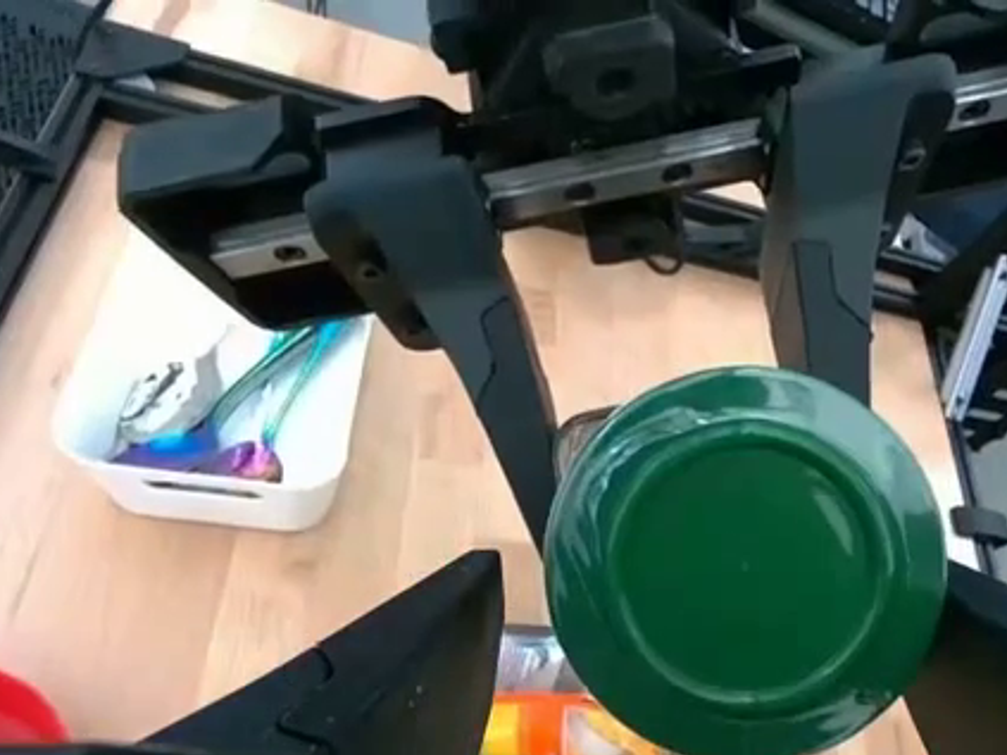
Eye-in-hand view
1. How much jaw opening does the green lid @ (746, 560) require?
Around 4.4 centimeters, I'd say.
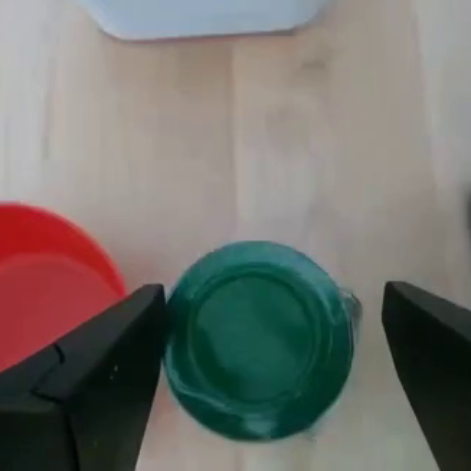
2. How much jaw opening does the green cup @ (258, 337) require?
Around 3.9 centimeters, I'd say.
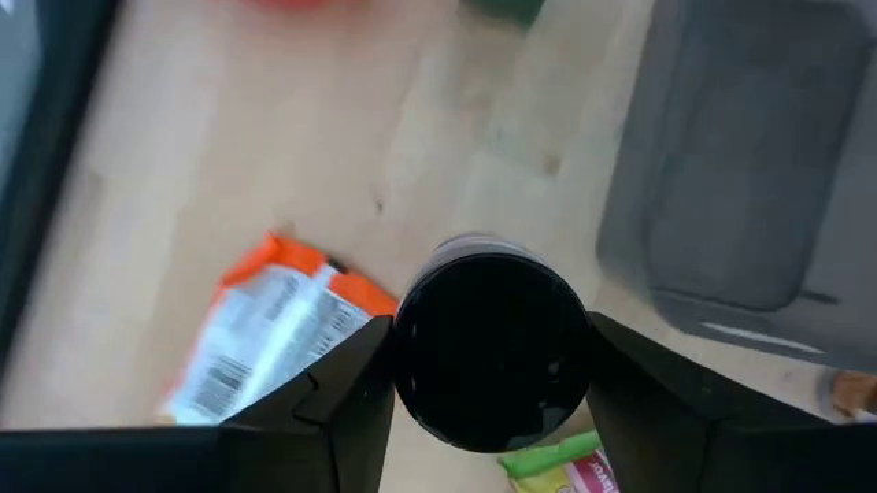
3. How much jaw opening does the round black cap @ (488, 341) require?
Around 4.3 centimeters, I'd say.
